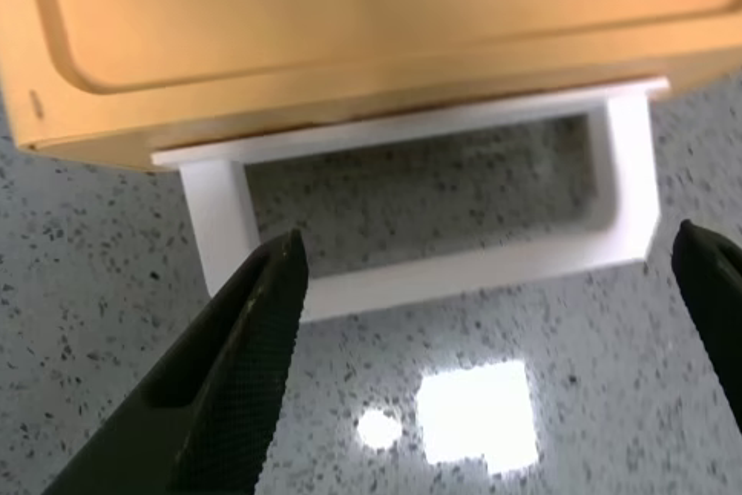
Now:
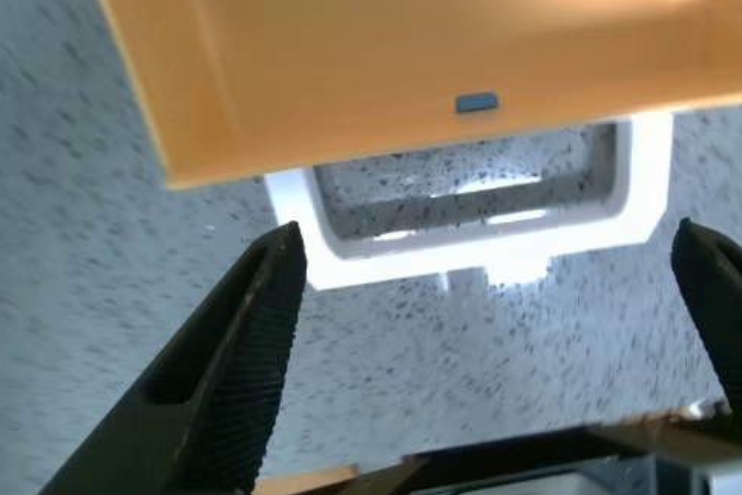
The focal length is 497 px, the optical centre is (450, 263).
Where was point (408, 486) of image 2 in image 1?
out of view
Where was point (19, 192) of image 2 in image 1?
out of view
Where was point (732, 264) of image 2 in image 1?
on the gripper
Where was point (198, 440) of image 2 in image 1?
on the gripper
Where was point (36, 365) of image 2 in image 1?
out of view
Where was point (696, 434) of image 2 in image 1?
out of view
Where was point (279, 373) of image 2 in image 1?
on the gripper
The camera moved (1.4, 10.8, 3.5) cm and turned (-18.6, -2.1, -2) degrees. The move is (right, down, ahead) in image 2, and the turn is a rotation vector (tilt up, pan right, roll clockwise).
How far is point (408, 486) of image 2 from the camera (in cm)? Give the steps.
In image 1: out of view, so can't triangulate
Depth by eye: about 36.4 cm
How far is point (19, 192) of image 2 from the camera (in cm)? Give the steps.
In image 1: out of view, so can't triangulate
Depth by eye: about 20.1 cm
